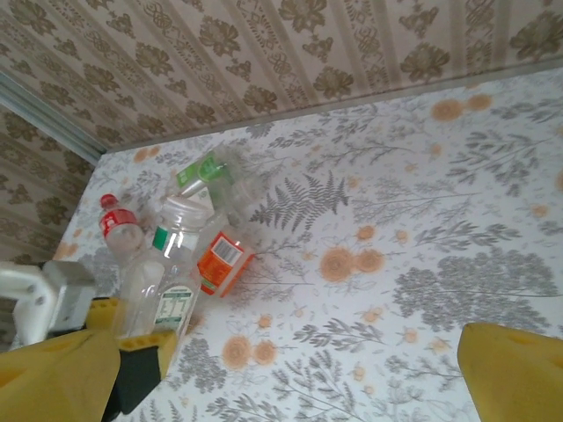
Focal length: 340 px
<question>I want the one farther from the camera, pixel (251, 170) or pixel (125, 393).</question>
<answer>pixel (251, 170)</answer>
<question>Depth comparison between the orange-labelled bottle @ (224, 259) and pixel (171, 238): which is farther?</question>
<answer>orange-labelled bottle @ (224, 259)</answer>
<question>Range to pixel (215, 393)? Use m.</question>
<answer>0.432</answer>
<question>Pixel (313, 340) is how far from the camera? Use m.</question>
<answer>0.411</answer>
<question>What distance is pixel (359, 241) from the camera at? Use m.</question>
<answer>0.445</answer>
